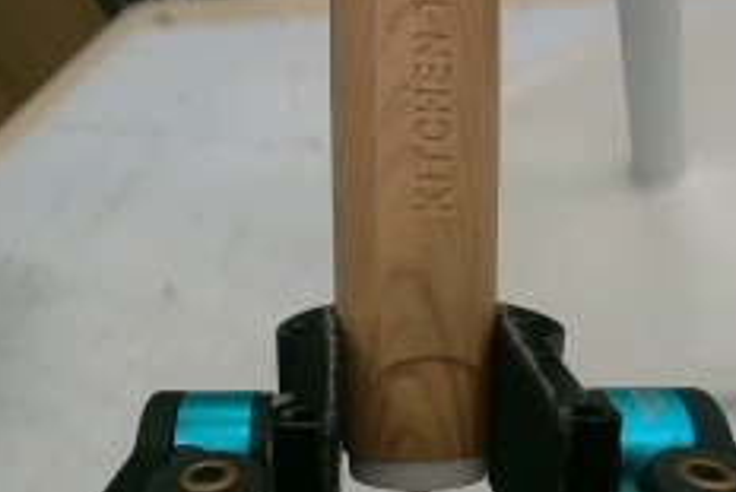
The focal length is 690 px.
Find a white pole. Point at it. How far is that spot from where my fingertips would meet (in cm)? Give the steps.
Where the fingertips would meet: pixel (396, 379), depth ≈ 11.2 cm
White pole: pixel (642, 55), depth ≈ 22.5 cm
Ahead = object depth − fingertip depth = 22.5 − 11.2 = 11.3 cm
Right of the fingertips ≈ 9.0 cm
Down from the fingertips ≈ -10.0 cm
Distance = √(ahead² + right² + down²) = √(11.3² + 9.0² + (-10.0)²) = 17.6 cm
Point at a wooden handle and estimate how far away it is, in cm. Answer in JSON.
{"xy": [414, 4], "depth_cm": 7.8}
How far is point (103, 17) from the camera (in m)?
2.010
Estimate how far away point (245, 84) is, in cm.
47.6
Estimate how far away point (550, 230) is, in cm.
26.9
